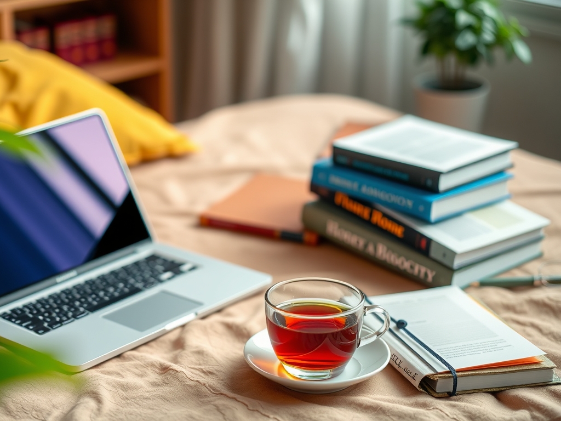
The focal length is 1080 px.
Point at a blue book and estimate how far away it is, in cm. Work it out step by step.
Position in the image: (411, 194)
Endpoints: (310, 181), (507, 198)
Span in the image = sqrt((507 - 310)^2 + (198 - 181)^2) = 198 px
Real span: about 21.0 cm
Depth = focal length * real span / span in the image = 1080 * 21.0 / 198 = 114.5 cm
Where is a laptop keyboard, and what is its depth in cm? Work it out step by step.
Position in the image: (95, 294)
Endpoints: (5, 319), (192, 263)
Span in the image = sqrt((192 - 5)^2 + (319 - 263)^2) = 195 px
Real span: about 19.5 cm
Depth = focal length * real span / span in the image = 1080 * 19.5 / 195 = 108.0 cm
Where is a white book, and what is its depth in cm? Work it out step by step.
Position in the image: (423, 153)
Endpoints: (333, 149), (509, 158)
Span in the image = sqrt((509 - 333)^2 + (158 - 149)^2) = 176 px
Real span: about 19.2 cm
Depth = focal length * real span / span in the image = 1080 * 19.2 / 176 = 117.8 cm
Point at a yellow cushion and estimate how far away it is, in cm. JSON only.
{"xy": [47, 98], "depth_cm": 142.9}
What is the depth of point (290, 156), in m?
1.485
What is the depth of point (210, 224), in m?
1.281
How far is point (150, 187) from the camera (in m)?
1.394
